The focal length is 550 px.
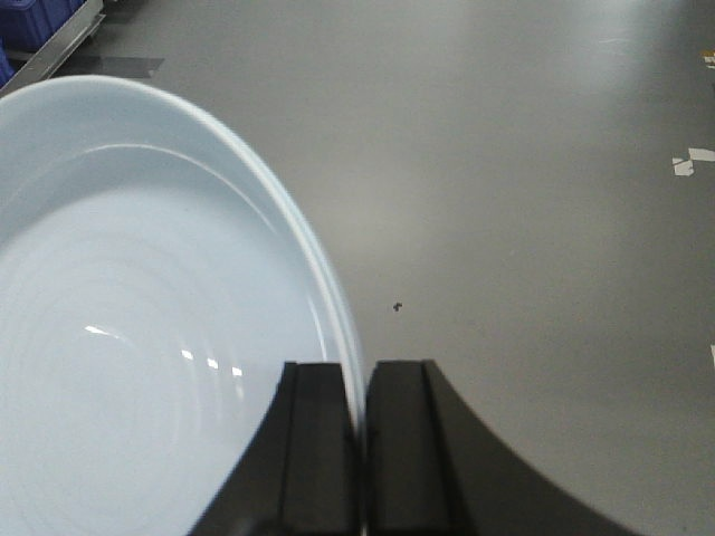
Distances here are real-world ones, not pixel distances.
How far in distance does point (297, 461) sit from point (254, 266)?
0.073 m

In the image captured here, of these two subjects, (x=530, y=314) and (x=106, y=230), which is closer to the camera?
(x=106, y=230)

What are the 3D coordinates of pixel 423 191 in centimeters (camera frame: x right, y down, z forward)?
(19.6, -17.0, 161.0)

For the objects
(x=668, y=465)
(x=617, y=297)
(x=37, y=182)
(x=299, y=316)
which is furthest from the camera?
(x=617, y=297)

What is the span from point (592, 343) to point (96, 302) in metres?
1.246

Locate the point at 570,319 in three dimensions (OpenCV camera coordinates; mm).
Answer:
(498, 164, 1298)

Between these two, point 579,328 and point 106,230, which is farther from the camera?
point 579,328

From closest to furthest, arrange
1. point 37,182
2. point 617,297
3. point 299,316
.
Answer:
point 299,316 < point 37,182 < point 617,297

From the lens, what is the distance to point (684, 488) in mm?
1010

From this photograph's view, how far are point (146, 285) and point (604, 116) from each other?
5.915ft

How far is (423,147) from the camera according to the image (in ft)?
5.635

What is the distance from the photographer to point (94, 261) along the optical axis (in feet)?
0.592

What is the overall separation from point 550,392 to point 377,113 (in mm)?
1046

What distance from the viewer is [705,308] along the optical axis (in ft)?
4.192

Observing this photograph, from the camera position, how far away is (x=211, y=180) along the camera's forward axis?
0.147 meters

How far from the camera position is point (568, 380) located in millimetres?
1193

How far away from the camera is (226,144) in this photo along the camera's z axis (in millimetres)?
127

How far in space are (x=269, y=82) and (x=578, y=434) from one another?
4.827 feet

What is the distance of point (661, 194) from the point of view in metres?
1.404

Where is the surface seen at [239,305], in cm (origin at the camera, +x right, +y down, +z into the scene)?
(-3.2, 1.5, 15.2)

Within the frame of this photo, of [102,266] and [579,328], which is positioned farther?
[579,328]

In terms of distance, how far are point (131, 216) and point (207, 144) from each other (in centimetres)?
5.7

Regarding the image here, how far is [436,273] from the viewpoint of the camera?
1.411m
